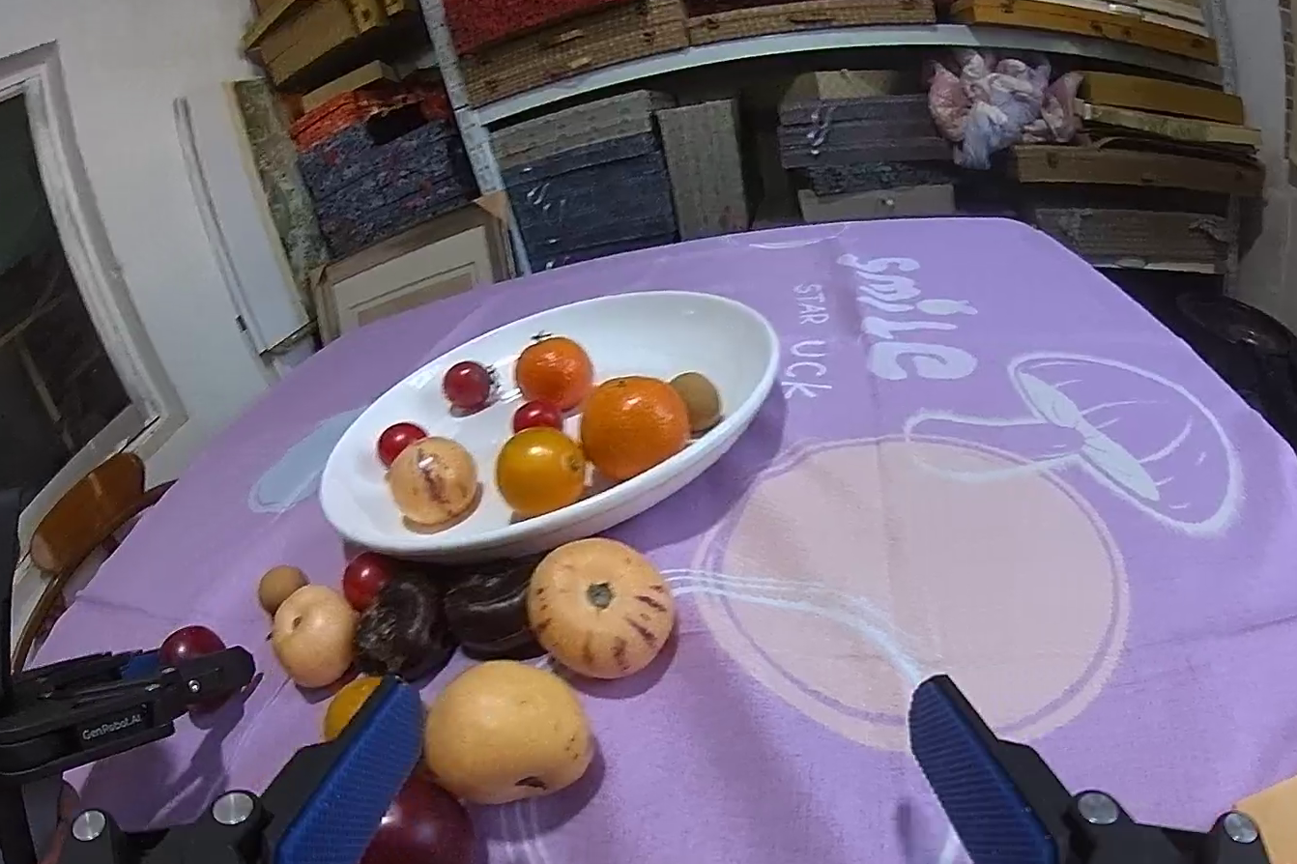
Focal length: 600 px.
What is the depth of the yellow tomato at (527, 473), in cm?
25.6
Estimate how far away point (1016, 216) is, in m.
1.056
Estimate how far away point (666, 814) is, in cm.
15.3
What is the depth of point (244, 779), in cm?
18.5
